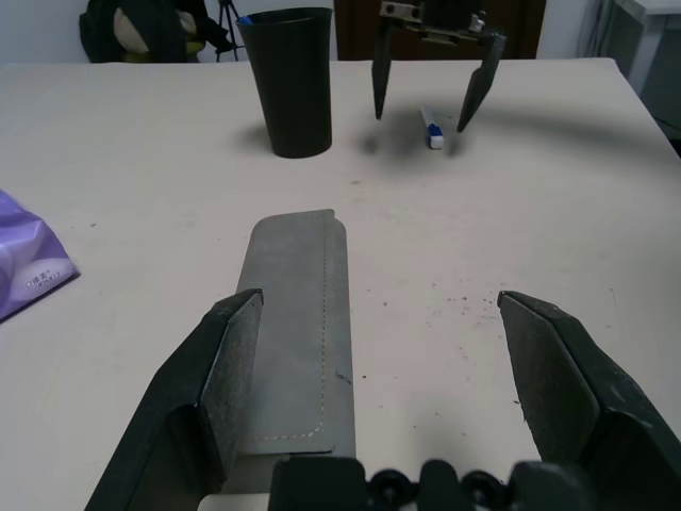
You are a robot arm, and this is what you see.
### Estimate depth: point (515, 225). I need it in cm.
Approximately 28.2 centimetres.

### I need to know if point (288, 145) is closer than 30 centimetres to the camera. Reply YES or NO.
NO.

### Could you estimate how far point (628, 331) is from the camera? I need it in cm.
20.2 centimetres from the camera.

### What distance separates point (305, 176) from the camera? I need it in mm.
Estimated at 373 millimetres.

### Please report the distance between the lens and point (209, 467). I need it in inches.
Around 3.2 inches.

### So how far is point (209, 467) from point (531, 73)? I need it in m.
Straight line: 0.623 metres.

